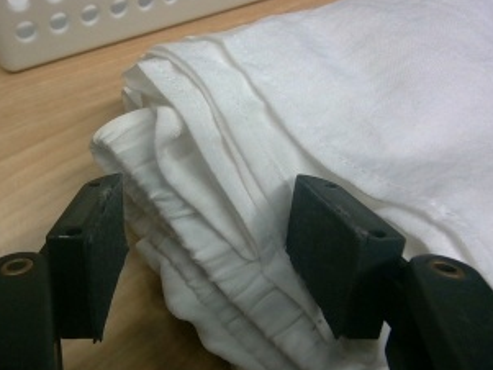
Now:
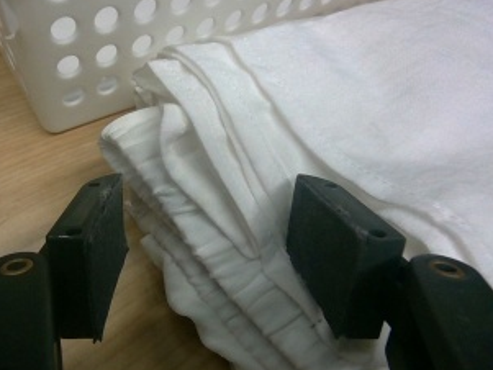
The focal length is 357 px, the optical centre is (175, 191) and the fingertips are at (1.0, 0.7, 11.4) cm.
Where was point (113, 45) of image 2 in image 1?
out of view
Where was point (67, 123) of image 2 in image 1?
[25, 62]
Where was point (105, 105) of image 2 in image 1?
[60, 45]
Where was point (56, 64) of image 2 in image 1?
out of view
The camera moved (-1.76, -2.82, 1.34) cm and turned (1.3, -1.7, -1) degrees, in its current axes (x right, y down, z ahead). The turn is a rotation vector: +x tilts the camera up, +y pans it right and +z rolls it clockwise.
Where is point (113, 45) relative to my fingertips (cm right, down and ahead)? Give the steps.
Same point in image 1: out of view, so can't triangulate
Depth by eye ≈ 13.0 cm
Right of the camera = (x - centre x) * depth / focal length = (113 - 175) * 13.0 / 357 = -2.3 cm
Down from the camera = (y - centre y) * depth / focal length = (45 - 191) * 13.0 / 357 = -5.3 cm
Offset = (right, down, depth) - fingertips = (-2.3, -5.3, 13.0) - (1.0, 0.7, 11.4) = (-3.3, -6.0, 1.6) cm
Would closing now pinch that exact spot? no
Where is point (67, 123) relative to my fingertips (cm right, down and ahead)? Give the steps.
Same point in image 1: (25, 62)
Lens distortion: small
Corrected for the turn = (25, 62) rotated by (-1.3, 1.7, 1) degrees = (41, 70)
Shift in y = 70 - 123 = -53 px
Pixels from centre = 70 - 191 = -121 px
Depth = (focal length * move down - pixels from centre * move ahead) / shift = (357 * (-2.82) - (-121) * 1.34) / (-53) = (-1006.74 - (-162.14)) / (-53) = -844.6 / (-53) = 15.9 cm
Right of the camera = (x - centre x) * depth / focal length = (67 - 175) * 15.9 / 357 = -4.8 cm
Down from the camera = (y - centre y) * depth / focal length = (123 - 191) * 15.9 / 357 = -3.0 cm
Offset = (right, down, depth) - fingertips = (-4.8, -3.0, 15.9) - (1.0, 0.7, 11.4) = (-5.8, -3.7, 4.5) cm
Would closing now pinch that exact spot? no
